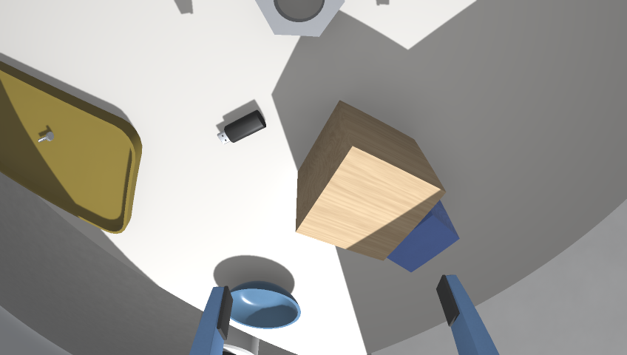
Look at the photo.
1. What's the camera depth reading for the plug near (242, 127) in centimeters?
18.0 cm.
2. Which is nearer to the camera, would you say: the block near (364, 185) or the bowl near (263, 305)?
Should be the block.
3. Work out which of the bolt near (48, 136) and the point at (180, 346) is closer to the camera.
It looks like the bolt near (48, 136) is nearer.
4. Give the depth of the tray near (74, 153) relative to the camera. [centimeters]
The tray near (74, 153) sits about 19.1 cm away.
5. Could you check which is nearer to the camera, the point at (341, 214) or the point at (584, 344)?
That would be the point at (341, 214).
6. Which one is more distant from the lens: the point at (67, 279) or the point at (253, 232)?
That would be the point at (67, 279).
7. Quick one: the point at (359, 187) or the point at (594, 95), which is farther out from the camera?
That would be the point at (594, 95).
